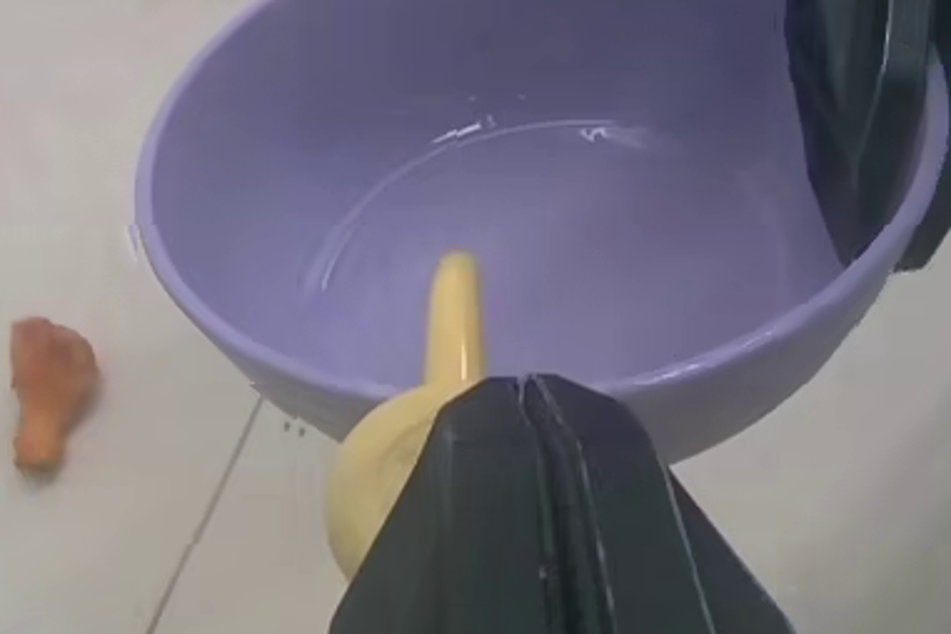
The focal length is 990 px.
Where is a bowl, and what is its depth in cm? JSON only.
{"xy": [547, 93], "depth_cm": 20.3}
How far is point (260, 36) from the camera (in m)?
0.194
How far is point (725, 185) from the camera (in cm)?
18.7
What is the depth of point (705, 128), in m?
0.191
